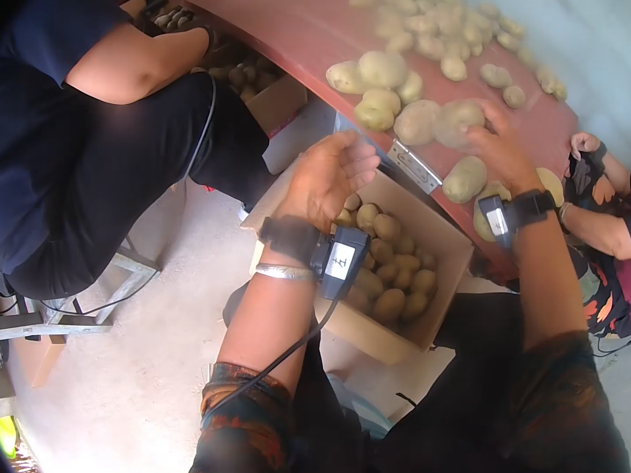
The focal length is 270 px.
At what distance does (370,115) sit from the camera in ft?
1.185

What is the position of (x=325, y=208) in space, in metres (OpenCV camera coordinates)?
(0.010, -0.028, 0.266)

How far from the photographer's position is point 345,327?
1.704 feet

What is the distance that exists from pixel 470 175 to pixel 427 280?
0.335m

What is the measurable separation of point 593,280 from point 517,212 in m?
0.376

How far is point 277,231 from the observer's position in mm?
248

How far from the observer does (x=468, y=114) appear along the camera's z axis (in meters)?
0.256

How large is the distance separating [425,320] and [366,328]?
135 millimetres

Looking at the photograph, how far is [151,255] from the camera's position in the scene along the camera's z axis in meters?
0.738

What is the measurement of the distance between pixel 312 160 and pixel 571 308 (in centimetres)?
31.7

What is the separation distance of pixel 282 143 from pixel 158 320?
0.685 metres

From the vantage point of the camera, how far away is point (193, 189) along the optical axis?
804 millimetres

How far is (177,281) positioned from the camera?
0.725 m

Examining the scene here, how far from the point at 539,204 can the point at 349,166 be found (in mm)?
231

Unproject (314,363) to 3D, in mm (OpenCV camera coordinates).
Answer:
(-6, 167, 333)

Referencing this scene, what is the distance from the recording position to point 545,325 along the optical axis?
0.202 m

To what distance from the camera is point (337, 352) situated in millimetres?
703

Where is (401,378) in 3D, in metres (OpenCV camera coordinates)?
(0.237, 0.419, 0.688)
